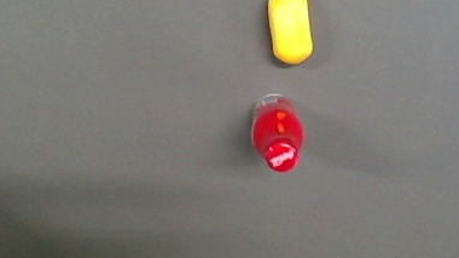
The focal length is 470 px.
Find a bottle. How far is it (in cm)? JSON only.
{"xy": [277, 129], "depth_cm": 43.5}
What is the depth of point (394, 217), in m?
0.604
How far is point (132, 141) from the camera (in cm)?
58.0
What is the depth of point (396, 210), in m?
0.600
